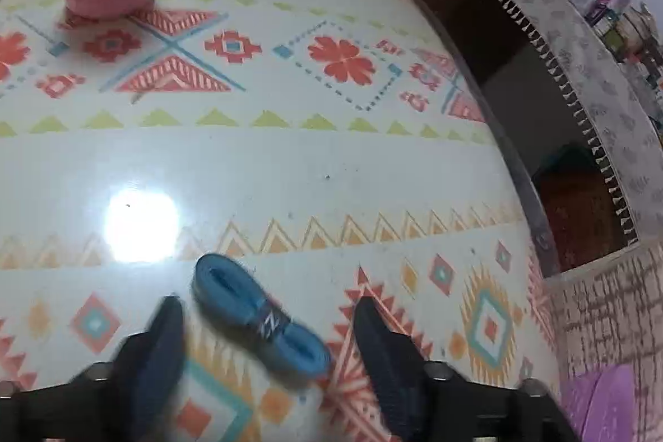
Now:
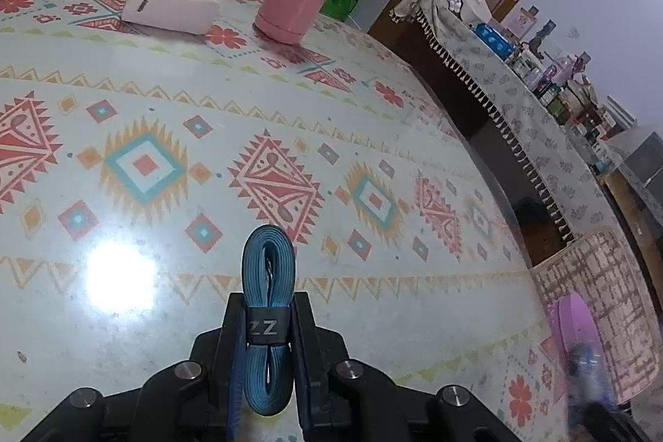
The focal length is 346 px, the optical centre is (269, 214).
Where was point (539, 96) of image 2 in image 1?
[592, 24]
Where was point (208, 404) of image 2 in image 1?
on the gripper
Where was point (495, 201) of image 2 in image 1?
[534, 250]
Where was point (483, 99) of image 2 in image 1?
[522, 21]
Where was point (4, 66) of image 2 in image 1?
out of view
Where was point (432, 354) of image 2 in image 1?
out of view
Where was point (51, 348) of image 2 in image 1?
out of view
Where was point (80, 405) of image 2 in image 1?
on the gripper
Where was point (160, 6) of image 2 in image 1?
out of view
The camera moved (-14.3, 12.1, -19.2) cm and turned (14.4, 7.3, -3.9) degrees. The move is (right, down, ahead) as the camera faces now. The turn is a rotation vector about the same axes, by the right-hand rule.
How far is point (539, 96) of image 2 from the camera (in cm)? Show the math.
Same point in image 1: (592, 24)
Lens distortion: too large to triangulate
Depth ~ 93.7 cm
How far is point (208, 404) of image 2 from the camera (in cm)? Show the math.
Same point in image 1: it moves with the camera, so can't triangulate
Depth ~ 6.9 cm
